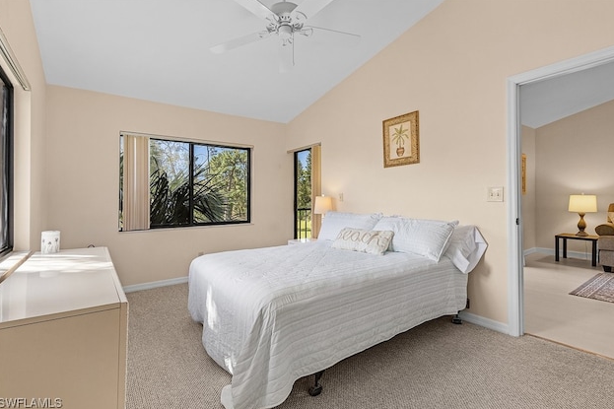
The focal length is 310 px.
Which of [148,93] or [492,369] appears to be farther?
[148,93]

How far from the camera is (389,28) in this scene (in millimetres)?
3358

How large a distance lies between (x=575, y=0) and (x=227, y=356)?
3501mm

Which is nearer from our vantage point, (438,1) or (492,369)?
(492,369)

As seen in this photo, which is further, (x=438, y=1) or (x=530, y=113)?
(x=530, y=113)

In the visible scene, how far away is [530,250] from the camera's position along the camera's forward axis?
6.12 m

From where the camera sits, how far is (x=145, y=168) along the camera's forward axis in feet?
13.5

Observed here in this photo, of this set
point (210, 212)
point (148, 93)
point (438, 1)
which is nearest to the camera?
point (438, 1)

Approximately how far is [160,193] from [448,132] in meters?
3.66

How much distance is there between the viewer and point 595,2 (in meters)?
2.22

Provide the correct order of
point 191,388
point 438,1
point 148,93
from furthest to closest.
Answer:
1. point 148,93
2. point 438,1
3. point 191,388

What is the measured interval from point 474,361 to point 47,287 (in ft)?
8.30

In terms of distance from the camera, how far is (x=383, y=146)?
3.69 m

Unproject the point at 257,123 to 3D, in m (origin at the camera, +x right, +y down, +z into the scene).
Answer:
(-0.78, -1.28, 4.96)

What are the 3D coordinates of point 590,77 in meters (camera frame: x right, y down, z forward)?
(3.65, -1.63, 4.01)

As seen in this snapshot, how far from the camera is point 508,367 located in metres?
2.12

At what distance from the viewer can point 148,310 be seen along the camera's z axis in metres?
3.21

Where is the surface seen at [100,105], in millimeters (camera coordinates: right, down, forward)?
(-2440, -1162, 3721)

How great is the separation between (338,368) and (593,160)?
239 inches

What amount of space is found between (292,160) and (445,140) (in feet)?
9.19

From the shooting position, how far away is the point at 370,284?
6.87 feet

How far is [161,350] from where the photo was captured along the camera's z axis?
2380 millimetres

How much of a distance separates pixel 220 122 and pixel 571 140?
6.15 m
